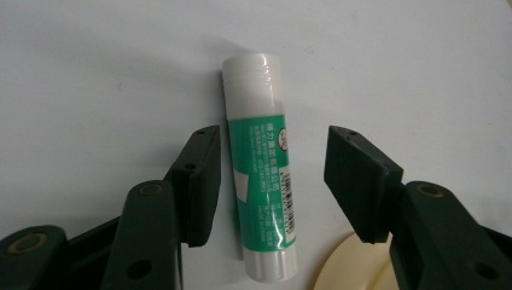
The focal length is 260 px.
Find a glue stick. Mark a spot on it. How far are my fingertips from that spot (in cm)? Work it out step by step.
Where the fingertips would meet: at (279, 149), depth ~ 11.2 cm
Glue stick: at (251, 70), depth ~ 10.9 cm
Forward = object depth - fingertip depth = 10.9 - 11.2 = -0.3 cm
Right of the fingertips ~ -1.2 cm
Down from the fingertips ~ -3.3 cm
Straight-line distance = sqrt(forward**2 + right**2 + down**2) = sqrt((-0.3)**2 + (-1.2)**2 + (-3.3)**2) = 3.5 cm
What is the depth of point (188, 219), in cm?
6.9
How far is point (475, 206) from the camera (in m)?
0.291
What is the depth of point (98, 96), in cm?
9.6
